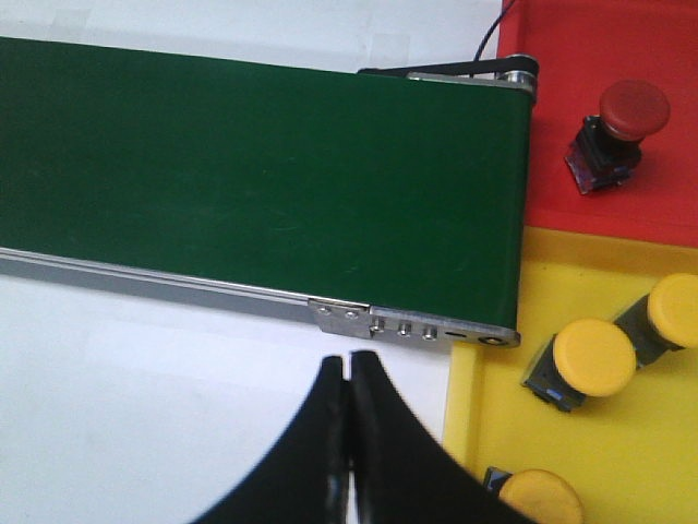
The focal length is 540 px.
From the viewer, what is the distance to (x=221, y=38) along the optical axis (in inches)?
17.76

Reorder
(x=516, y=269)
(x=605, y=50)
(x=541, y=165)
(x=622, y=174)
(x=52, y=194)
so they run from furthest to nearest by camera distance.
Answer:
1. (x=605, y=50)
2. (x=541, y=165)
3. (x=622, y=174)
4. (x=52, y=194)
5. (x=516, y=269)

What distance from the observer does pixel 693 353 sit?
33.2 centimetres

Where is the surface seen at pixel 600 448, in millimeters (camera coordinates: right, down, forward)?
(149, 116, 316)

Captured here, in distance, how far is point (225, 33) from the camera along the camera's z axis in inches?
17.85

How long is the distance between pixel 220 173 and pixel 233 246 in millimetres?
50

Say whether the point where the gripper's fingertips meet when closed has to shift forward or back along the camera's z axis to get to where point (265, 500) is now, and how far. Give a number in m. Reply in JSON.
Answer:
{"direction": "back", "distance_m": 0.052}

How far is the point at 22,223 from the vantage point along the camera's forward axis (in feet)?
1.051

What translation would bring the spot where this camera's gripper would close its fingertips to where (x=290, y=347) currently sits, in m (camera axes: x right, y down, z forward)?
(-0.039, 0.033, 0.239)

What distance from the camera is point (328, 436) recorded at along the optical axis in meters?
0.081

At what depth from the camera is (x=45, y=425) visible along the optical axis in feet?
1.138

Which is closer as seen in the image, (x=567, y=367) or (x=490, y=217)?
(x=567, y=367)

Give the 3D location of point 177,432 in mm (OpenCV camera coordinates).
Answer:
(-106, 115, 340)

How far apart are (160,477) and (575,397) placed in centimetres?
24.8

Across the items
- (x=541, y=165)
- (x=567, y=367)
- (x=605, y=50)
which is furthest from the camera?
(x=605, y=50)

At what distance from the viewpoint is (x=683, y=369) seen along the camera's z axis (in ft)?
1.079

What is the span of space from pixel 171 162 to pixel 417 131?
15.2cm

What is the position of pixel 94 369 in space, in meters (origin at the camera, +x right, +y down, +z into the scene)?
(-0.166, 0.079, 0.358)

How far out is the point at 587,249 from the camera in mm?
344

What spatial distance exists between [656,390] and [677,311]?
0.263 feet

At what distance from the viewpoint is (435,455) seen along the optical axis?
7.5 centimetres

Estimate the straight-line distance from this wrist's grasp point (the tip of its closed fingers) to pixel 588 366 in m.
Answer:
0.187

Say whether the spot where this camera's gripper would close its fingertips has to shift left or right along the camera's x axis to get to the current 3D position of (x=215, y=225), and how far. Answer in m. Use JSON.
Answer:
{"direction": "left", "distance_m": 0.079}

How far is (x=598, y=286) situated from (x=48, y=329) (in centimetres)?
36.9

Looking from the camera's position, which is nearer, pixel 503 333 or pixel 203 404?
pixel 503 333

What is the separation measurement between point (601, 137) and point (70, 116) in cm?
33.7

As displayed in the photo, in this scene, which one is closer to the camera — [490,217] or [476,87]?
[490,217]
